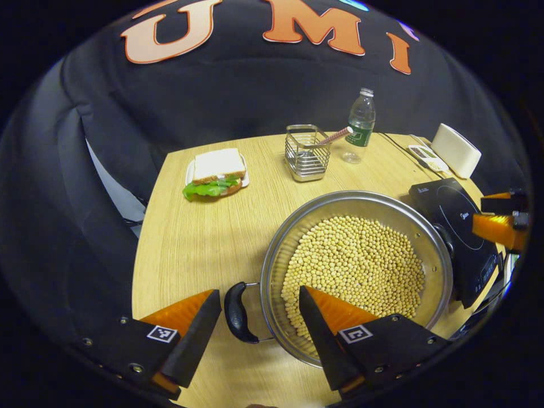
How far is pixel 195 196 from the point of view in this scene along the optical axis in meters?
0.35

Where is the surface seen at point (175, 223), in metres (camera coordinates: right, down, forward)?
(-0.180, 0.042, 0.306)

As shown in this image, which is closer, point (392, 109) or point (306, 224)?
point (306, 224)

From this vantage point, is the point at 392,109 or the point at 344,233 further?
the point at 392,109

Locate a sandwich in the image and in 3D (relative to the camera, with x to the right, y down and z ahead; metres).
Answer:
[216, 173], at (-0.104, -0.065, 0.324)

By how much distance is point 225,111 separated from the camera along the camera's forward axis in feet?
1.51

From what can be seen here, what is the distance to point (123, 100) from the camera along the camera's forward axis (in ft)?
0.97

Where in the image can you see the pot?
[356,271]

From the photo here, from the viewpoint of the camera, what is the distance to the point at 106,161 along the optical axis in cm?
45.0

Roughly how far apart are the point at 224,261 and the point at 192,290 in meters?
0.07

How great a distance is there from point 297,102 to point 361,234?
456mm

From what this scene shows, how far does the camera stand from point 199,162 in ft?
1.16

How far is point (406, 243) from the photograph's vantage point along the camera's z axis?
0.752ft

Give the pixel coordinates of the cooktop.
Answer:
(458, 235)

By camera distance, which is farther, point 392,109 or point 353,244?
point 392,109

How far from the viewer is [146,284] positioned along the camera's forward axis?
216mm

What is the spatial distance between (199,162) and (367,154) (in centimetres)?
46.6

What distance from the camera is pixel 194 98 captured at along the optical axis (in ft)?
1.28

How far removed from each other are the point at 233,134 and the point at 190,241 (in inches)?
16.59

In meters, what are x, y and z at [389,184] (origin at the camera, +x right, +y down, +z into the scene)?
(0.290, -0.055, 0.378)
